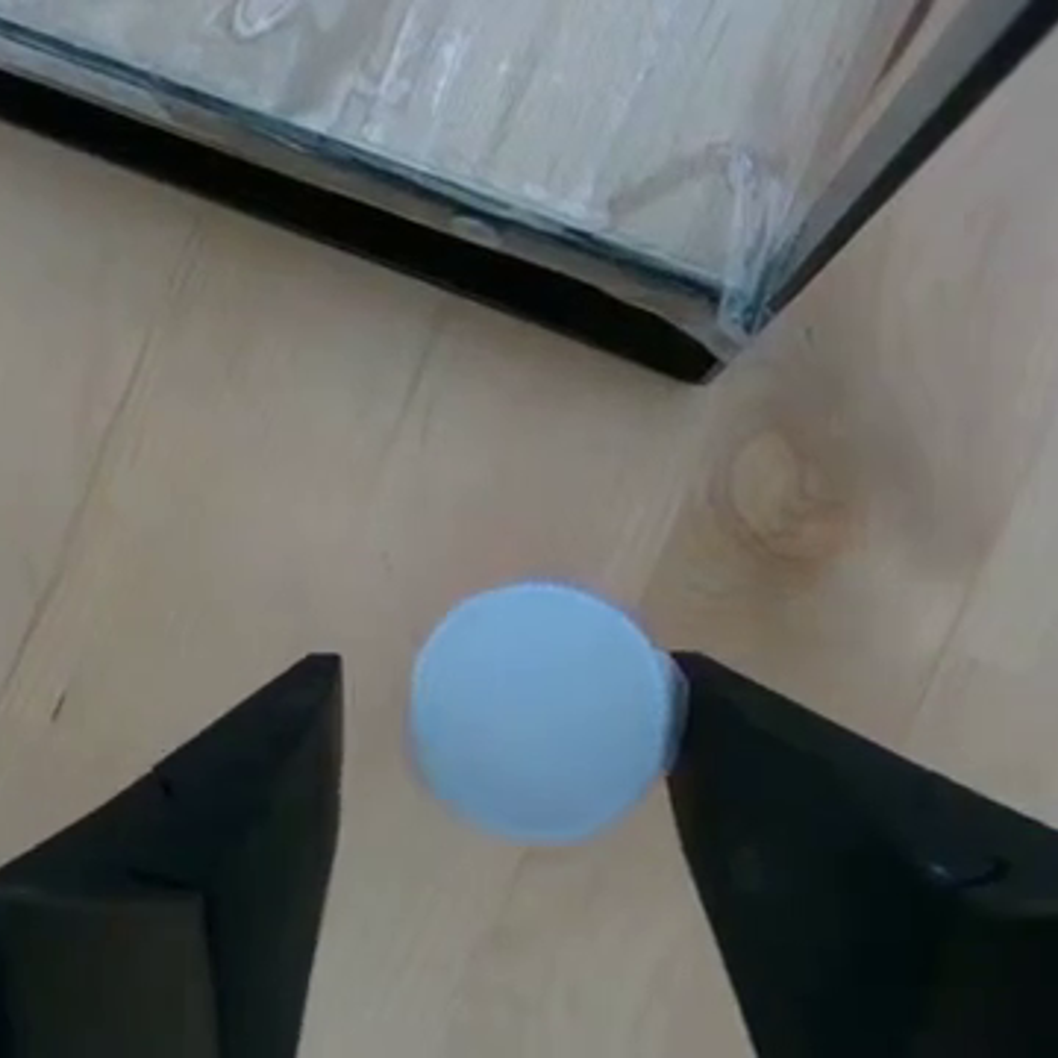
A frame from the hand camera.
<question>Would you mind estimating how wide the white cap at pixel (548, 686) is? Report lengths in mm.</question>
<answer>To fit around the white cap at pixel (548, 686), the fingers should spread 26 millimeters.</answer>
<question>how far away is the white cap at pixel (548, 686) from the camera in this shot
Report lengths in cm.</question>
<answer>The depth of the white cap at pixel (548, 686) is 9.3 centimeters.</answer>
